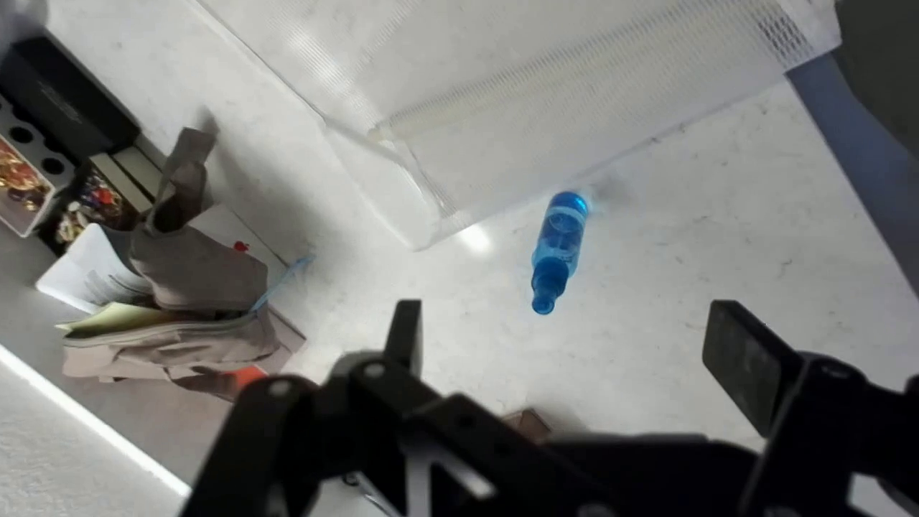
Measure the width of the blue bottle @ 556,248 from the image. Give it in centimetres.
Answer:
3.1 cm
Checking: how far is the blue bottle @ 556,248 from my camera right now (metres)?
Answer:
0.352 m
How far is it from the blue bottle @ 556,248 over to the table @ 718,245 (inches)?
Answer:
5.7 in
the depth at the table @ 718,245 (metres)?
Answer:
0.405 m
